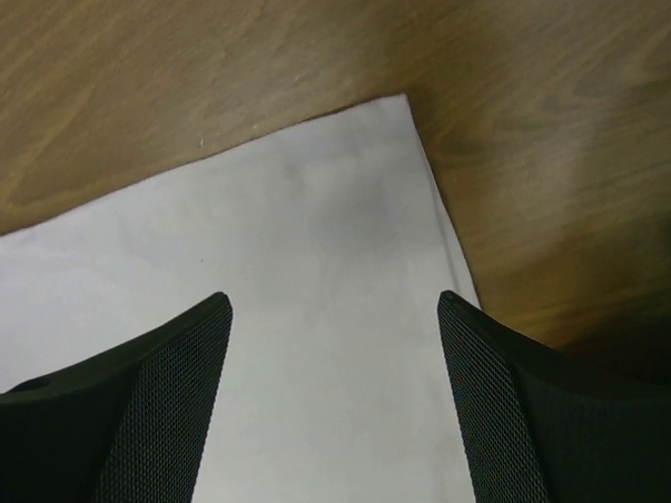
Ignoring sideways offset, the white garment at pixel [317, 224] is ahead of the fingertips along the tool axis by 5.5 cm.
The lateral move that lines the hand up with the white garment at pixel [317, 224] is 0.8 cm left.
